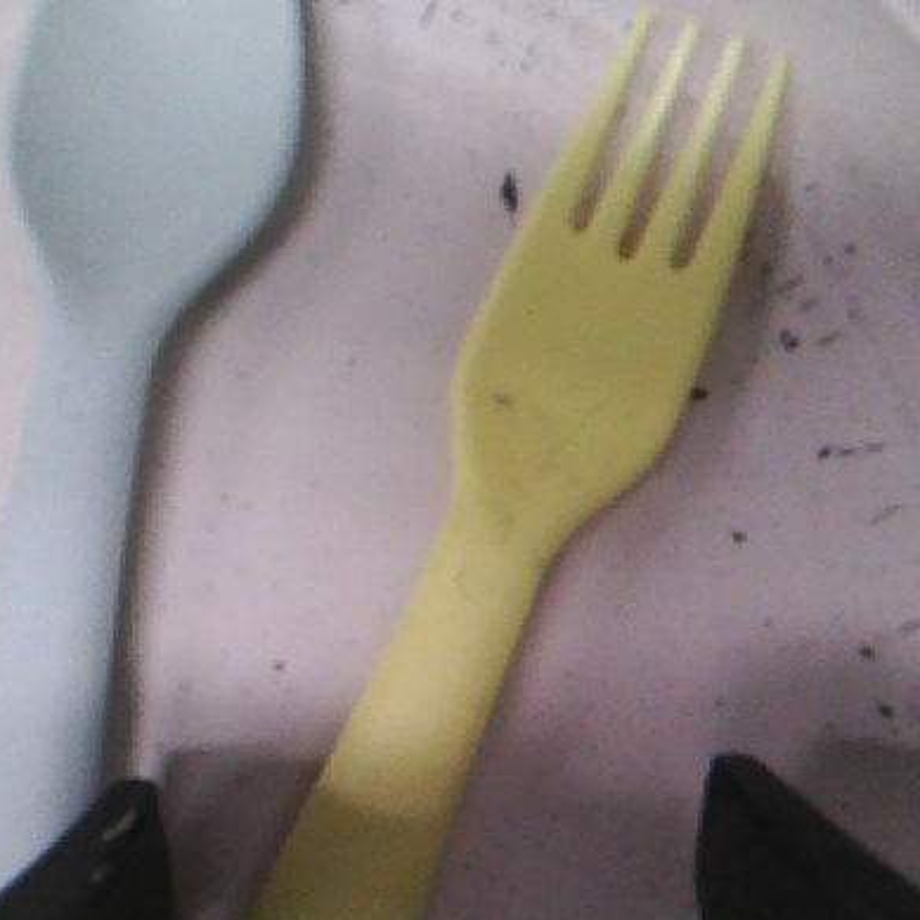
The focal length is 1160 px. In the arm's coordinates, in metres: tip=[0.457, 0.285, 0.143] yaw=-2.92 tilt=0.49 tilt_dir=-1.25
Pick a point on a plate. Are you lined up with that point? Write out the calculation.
Plate: at (888, 578)
Where the gripper would land: (451, 856)
Offset right in the image ≈ 0.048 m
Offset up in the image ≈ 0.027 m
Image right, in the arm's axes = (cos(yaw), sin(yaw)) = (cos(-2.92), sin(-2.92)) = (-0.976, -0.220)
Image up, in the arm's axes = (-sin(yaw), cos(yaw)) = (0.220, -0.976)
Move = offset right * image right + offset up * image up = 0.048 * (-0.976, -0.220) + 0.027 * (0.220, -0.976) = (-0.041, -0.037) m
Goal = tip + move = (0.457, 0.285) + (-0.041, -0.037) = (0.416, 0.248) m
Distance to move = sqrt((-0.041)^2 + (-0.037)^2) = 0.055 m
Lined up (within 0.02 m)? 0.055 >= 0.02, so no
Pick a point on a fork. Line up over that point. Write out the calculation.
Fork: at (594, 329)
Where the gripper would land: (451, 856)
Offset right in the image ≈ 0.016 m
Offset up in the image ≈ 0.054 m
Image right, in the arm's axes = (cos(yaw), sin(yaw)) = (cos(-2.92), sin(-2.92)) = (-0.976, -0.220)
Image up, in the arm's axes = (-sin(yaw), cos(yaw)) = (0.220, -0.976)
Move = offset right * image right + offset up * image up = 0.016 * (-0.976, -0.220) + 0.054 * (0.220, -0.976) = (-0.004, -0.056) m
Goal = tip + move = (0.457, 0.285) + (-0.004, -0.056) = (0.453, 0.229) m
Distance to move = sqrt((-0.004)^2 + (-0.056)^2) = 0.056 m
Lined up before moving (within 0.02 m)? 0.056 >= 0.02, so no
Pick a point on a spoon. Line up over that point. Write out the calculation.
Spoon: at (157, 107)
Where the gripper would land: (451, 856)
Offset right in the image ≈ -0.029 m
Offset up in the image ≈ 0.078 m
Image right, in the arm's axes = (cos(yaw), sin(yaw)) = (cos(-2.92), sin(-2.92)) = (-0.976, -0.220)
Image up, in the arm's axes = (-sin(yaw), cos(yaw)) = (0.220, -0.976)
Move = offset right * image right + offset up * image up = -0.029 * (-0.976, -0.220) + 0.078 * (0.220, -0.976) = (0.045, -0.070) m
Goal = tip + move = (0.457, 0.285) + (0.045, -0.070) = (0.502, 0.215) m
Distance to move = sqrt(0.045^2 + (-0.070)^2) = 0.083 m
Lined up before moving (within 0.02 m)? 0.083 >= 0.02, so no
